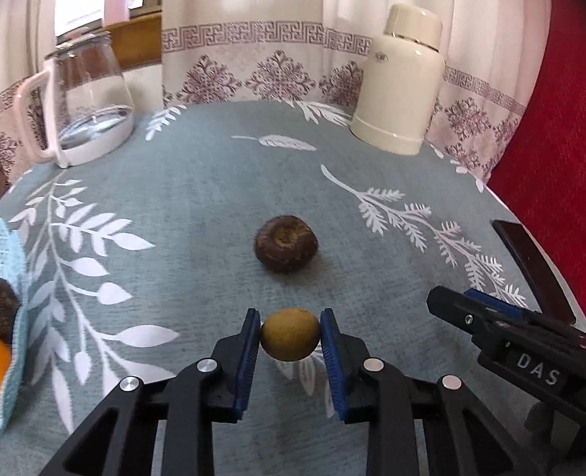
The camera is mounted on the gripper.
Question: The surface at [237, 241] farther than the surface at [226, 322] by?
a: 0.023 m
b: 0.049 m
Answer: b

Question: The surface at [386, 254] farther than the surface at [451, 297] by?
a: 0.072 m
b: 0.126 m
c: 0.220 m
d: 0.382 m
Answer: a

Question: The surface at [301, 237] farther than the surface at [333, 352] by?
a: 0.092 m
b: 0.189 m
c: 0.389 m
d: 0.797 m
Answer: a

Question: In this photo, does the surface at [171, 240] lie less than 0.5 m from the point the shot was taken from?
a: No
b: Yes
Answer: b

